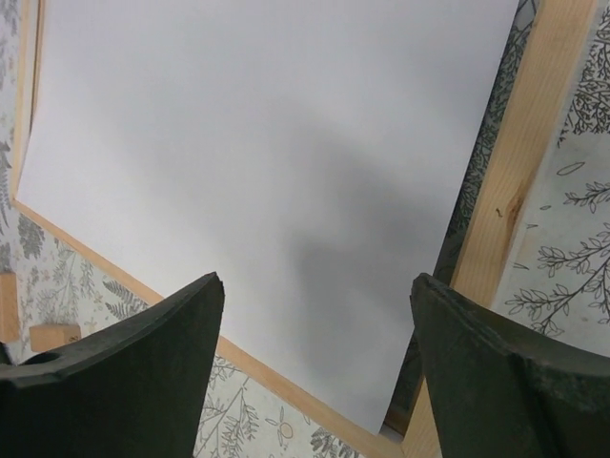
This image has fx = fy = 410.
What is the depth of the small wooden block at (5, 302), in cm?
45.1
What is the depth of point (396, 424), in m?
0.183
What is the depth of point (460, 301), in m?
0.111
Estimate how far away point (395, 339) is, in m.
0.194
